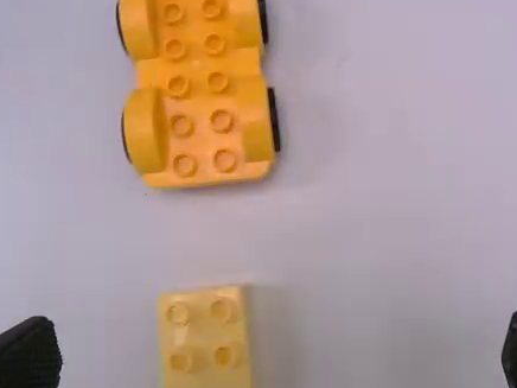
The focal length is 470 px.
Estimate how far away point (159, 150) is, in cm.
17.7
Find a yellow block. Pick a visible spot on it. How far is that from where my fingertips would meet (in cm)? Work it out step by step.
Where the fingertips would meet: pixel (279, 341), depth: about 9.5 cm
Yellow block: pixel (202, 324), depth: about 17.5 cm
Ahead = object depth - fingertip depth = 17.5 - 9.5 = 8.0 cm
Right of the fingertips: about -2.9 cm
Down from the fingertips: about 2.3 cm
Total distance = sqrt(ahead^2 + right^2 + down^2) = sqrt(8.0^2 + (-2.9)^2 + 2.3^2) = 8.8 cm
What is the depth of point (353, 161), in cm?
20.3
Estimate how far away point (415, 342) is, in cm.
18.9
